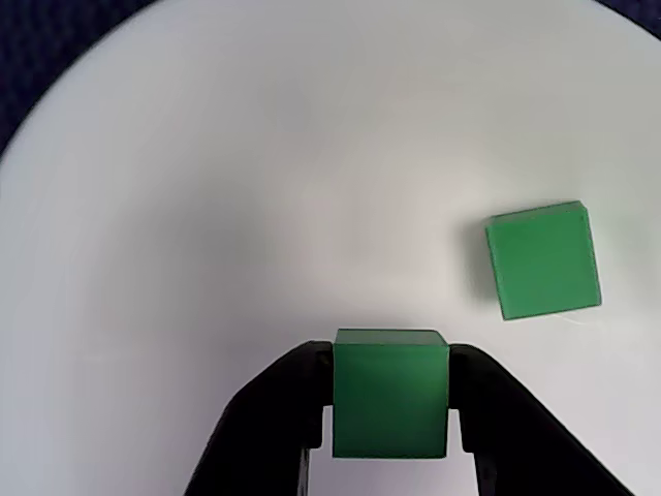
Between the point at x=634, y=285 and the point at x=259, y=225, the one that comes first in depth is the point at x=634, y=285.
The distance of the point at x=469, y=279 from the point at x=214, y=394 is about 8 cm.
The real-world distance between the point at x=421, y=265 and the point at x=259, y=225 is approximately 4 cm.
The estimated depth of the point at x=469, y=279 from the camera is 14 cm.
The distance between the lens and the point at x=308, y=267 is 15 cm.
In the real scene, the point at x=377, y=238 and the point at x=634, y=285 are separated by 7 cm, point to point.
